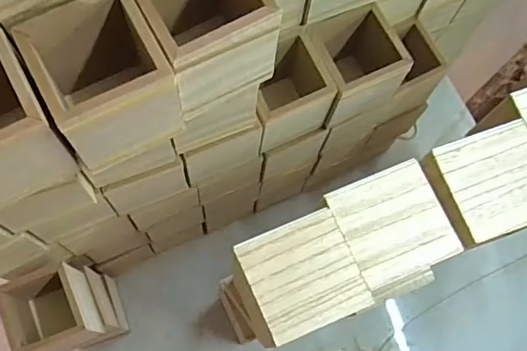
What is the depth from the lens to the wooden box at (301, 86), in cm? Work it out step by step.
Opposite edges: (311, 43), (261, 152)
Actual size parallel to the image plane ≈ 15.4 cm
Size in the image = sqrt((311 - 261)^2 + (152 - 43)^2) = 120 px
Focal length ≈ 490 px
Depth = focal length * actual size / size in the image = 490 * 15.4 / 120 = 62.9 cm
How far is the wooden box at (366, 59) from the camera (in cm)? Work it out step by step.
Opposite edges: (374, 5), (327, 128)
Actual size parallel to the image plane ≈ 16.0 cm
Size in the image = sqrt((374 - 327)^2 + (128 - 5)^2) = 132 px
Depth = focal length * actual size / size in the image = 490 * 16.0 / 132 = 59.4 cm
